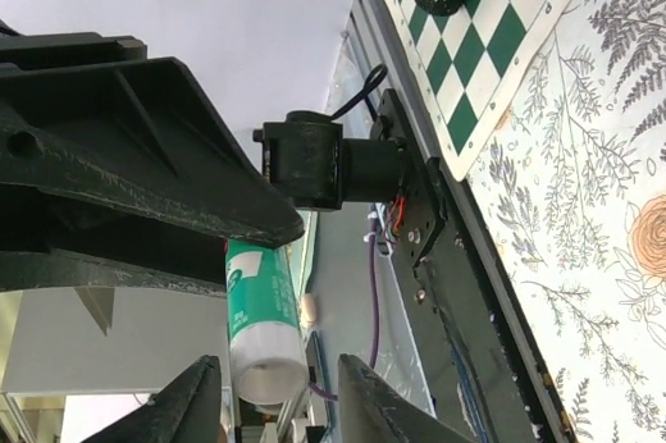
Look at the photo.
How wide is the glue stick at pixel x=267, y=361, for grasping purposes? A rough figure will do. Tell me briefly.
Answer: For the glue stick at pixel x=267, y=361, the width is 0.02 m.
